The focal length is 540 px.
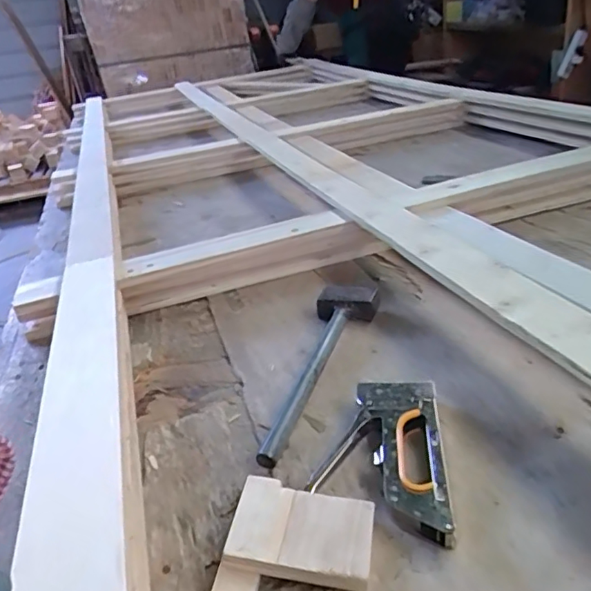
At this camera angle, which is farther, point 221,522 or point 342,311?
point 342,311

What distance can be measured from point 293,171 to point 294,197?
92 mm

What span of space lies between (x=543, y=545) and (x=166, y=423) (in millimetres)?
379

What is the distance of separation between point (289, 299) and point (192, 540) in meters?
0.410

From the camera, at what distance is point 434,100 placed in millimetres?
1940

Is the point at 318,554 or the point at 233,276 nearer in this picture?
the point at 318,554

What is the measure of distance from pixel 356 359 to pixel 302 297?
6.98 inches

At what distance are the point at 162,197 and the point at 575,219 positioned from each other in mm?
928

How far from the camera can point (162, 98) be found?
2556 mm

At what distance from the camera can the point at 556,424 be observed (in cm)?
52.5

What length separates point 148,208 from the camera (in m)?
1.301

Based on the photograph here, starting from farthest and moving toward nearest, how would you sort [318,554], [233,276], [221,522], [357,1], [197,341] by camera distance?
[357,1] > [233,276] > [197,341] > [221,522] > [318,554]

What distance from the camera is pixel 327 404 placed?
0.584 meters

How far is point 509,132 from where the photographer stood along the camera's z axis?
5.397 feet

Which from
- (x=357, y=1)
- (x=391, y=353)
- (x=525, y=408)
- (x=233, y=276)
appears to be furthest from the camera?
(x=357, y=1)

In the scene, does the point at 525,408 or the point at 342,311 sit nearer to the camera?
the point at 525,408

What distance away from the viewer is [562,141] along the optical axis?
153.6 centimetres

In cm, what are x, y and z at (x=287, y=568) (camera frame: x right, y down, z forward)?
(-0.6, 20.3, 39.9)

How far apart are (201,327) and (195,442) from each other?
24.1 centimetres

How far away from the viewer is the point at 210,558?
1.438ft

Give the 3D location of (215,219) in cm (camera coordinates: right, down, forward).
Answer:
(-16.9, -16.0, 114.2)

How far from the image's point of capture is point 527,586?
1.267 feet

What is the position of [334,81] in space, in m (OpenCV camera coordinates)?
(0.190, -1.042, 2.625)
